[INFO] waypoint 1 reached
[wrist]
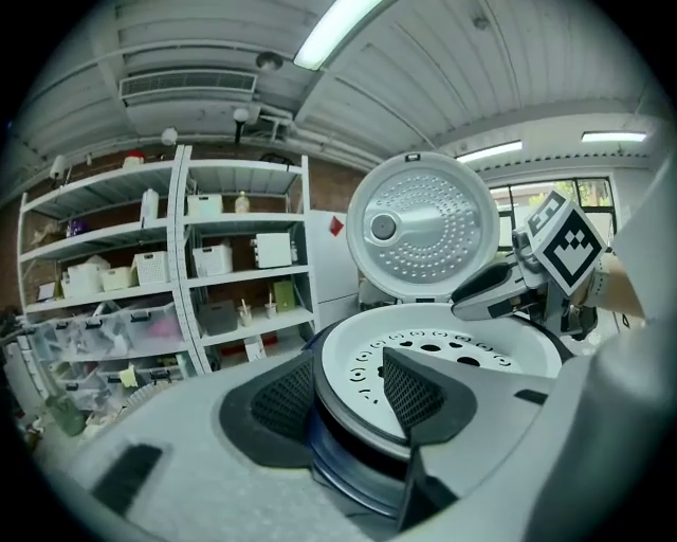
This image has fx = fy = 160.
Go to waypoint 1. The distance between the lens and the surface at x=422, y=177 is 24.8 cm.
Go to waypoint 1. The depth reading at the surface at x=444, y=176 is 23.2 cm.
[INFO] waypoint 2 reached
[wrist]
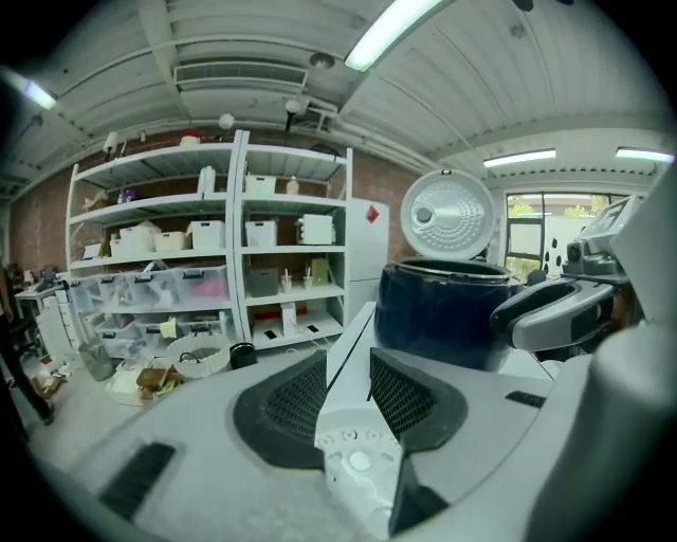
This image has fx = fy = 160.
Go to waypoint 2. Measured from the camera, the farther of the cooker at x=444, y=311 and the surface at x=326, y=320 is the surface at x=326, y=320.
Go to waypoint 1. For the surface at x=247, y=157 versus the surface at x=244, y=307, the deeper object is the surface at x=247, y=157.
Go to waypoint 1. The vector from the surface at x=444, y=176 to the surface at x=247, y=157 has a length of 207.8 cm.
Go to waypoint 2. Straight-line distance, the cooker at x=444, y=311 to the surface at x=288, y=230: 185.6 cm.
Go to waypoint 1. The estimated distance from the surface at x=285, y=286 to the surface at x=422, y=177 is 138.7 cm.
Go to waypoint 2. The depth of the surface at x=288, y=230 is 177.8 cm.
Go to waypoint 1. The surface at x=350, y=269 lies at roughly 160.0 cm from the camera.
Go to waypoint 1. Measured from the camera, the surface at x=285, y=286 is 141.3 cm away.
